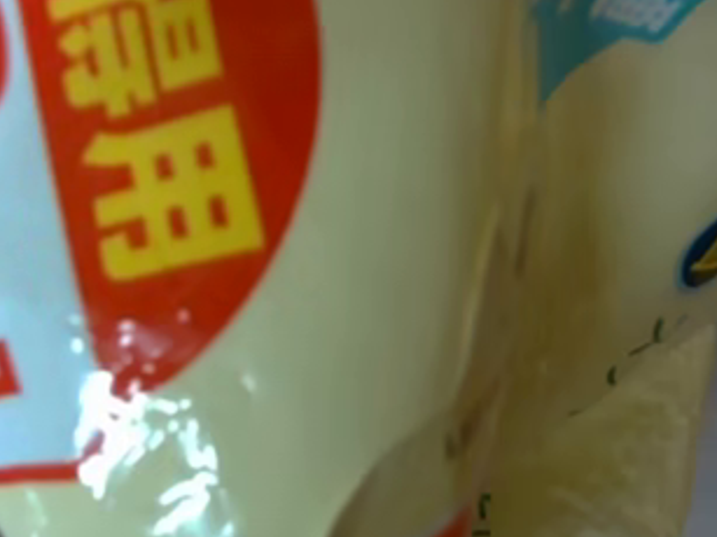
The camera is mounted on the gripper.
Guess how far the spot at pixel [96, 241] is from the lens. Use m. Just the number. 0.056
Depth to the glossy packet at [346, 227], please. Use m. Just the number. 0.057
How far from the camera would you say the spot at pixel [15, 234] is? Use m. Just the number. 0.056
